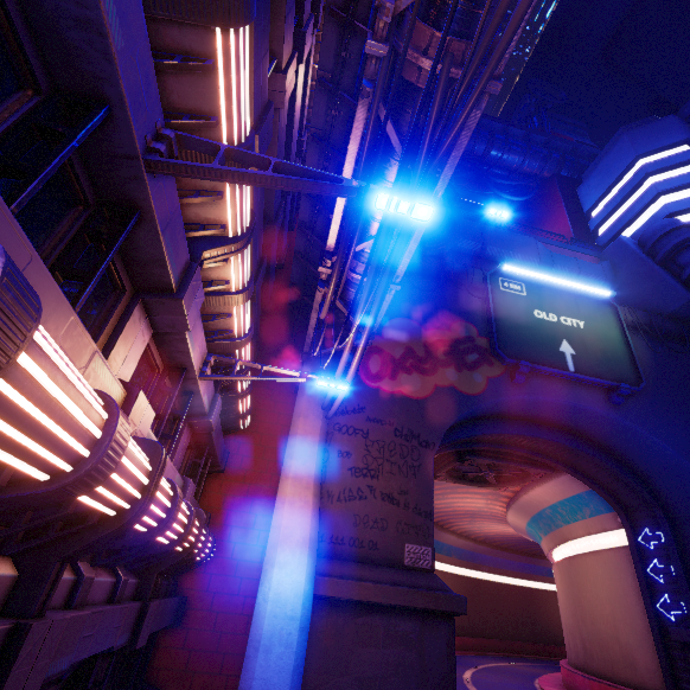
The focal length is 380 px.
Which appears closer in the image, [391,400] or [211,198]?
[211,198]

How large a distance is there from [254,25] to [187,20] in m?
3.38

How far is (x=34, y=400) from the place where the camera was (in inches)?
90.7

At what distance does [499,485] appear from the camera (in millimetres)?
24881

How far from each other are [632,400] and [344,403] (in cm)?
1412

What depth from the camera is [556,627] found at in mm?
50678

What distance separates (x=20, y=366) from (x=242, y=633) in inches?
528

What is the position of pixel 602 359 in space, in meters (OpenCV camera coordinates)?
(12.38, 0.72, 17.90)

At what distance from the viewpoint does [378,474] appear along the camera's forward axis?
44.1 ft

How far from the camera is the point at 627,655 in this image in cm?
1922

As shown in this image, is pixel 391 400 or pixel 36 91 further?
pixel 391 400

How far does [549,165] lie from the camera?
130 ft

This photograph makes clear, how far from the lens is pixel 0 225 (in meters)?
2.47

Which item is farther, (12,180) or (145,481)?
(145,481)

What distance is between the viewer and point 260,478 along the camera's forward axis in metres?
14.5

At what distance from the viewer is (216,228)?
22.0ft

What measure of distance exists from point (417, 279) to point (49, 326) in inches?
684

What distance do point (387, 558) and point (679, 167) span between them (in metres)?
36.2

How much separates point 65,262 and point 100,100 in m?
1.55

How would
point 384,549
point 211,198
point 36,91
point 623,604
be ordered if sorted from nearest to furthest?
1. point 36,91
2. point 211,198
3. point 384,549
4. point 623,604

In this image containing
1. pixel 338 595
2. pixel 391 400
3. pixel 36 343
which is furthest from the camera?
pixel 391 400

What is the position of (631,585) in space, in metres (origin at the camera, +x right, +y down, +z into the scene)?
(15.20, 12.75, 19.61)

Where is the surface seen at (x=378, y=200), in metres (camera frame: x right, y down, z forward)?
(0.42, -1.75, 4.62)
